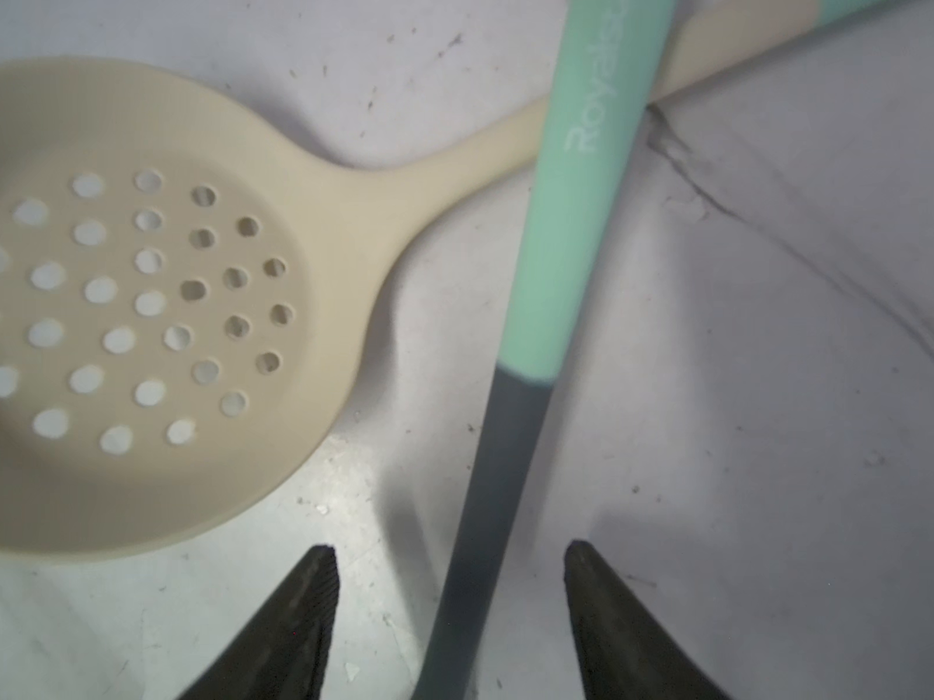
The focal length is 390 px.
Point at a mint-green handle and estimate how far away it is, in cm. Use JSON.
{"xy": [566, 214], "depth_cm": 8.0}
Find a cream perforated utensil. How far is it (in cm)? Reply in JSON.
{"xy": [142, 263], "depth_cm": 10.0}
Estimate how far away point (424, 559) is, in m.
0.12
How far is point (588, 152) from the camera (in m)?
0.08
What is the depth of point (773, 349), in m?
0.10
